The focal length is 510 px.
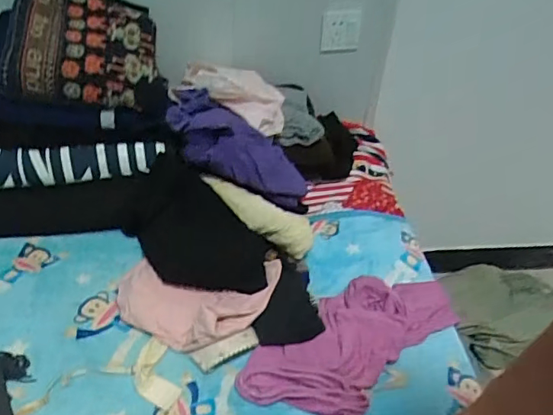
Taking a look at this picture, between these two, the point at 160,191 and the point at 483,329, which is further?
the point at 483,329

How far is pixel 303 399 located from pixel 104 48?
710 mm

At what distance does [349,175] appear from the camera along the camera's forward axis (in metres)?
1.201

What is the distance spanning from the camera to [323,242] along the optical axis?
3.481 ft

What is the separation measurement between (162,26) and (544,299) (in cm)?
145.4

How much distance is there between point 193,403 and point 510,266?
4.333ft

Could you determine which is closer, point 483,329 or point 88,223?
point 88,223

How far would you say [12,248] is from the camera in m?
0.994

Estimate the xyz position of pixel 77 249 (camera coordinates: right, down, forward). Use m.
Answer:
(-0.407, 0.085, 1.016)

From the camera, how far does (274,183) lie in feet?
3.161

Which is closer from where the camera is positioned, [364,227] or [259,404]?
[259,404]

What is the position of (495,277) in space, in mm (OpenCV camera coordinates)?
(708, 228, 1753)

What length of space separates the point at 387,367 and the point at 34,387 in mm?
571

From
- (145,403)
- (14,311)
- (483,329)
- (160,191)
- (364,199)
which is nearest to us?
(145,403)

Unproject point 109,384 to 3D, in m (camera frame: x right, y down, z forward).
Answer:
(-0.268, 0.285, 0.800)

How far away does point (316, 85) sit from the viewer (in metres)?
1.268

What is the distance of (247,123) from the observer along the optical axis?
99.9cm

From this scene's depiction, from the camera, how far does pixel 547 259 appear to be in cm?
176.6

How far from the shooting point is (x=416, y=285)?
3.292 ft

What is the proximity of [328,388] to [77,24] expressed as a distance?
31.23 inches

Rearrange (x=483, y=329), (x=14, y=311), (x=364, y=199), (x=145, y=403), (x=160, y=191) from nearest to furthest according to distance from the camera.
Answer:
1. (x=145, y=403)
2. (x=14, y=311)
3. (x=160, y=191)
4. (x=364, y=199)
5. (x=483, y=329)

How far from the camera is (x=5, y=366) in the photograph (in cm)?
81.5

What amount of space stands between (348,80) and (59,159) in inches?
28.90
